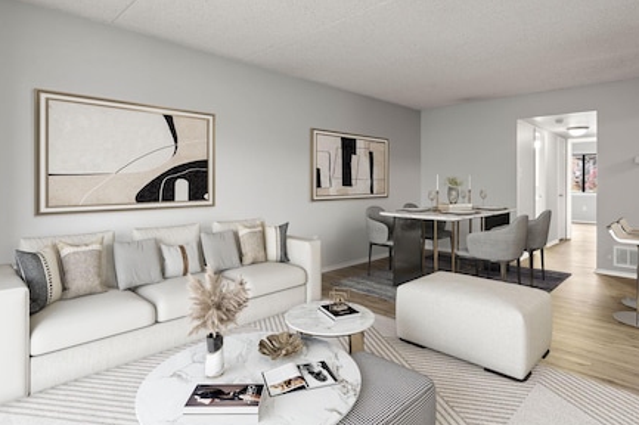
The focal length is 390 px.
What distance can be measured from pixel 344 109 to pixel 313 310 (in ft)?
12.4

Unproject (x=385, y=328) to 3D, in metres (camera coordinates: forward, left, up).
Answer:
(3.44, -0.58, -0.98)

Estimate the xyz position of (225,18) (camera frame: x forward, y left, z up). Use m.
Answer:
(3.20, 0.80, 1.65)

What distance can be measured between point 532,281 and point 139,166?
4505mm

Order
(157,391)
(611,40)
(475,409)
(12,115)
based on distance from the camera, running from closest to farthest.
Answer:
(157,391) → (475,409) → (12,115) → (611,40)

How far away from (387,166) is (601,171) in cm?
301

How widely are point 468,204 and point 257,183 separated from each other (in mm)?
2626

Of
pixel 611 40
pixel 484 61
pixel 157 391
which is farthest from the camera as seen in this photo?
pixel 484 61

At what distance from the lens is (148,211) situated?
378cm

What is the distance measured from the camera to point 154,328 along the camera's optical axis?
295 centimetres

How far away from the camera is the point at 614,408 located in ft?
7.36

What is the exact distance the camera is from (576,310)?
3.87 meters

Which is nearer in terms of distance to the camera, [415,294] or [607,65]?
[415,294]

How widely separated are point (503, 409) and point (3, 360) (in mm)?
2822

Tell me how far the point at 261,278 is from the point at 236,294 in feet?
5.66

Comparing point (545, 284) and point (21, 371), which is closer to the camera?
point (21, 371)

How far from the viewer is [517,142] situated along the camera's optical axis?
603 centimetres

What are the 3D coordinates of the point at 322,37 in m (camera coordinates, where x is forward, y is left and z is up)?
(3.64, -0.03, 1.70)

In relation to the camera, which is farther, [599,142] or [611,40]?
[599,142]

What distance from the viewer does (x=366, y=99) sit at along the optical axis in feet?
19.9

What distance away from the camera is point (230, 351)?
7.06ft

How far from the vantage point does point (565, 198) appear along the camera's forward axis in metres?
8.51

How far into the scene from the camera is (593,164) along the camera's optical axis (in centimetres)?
1033
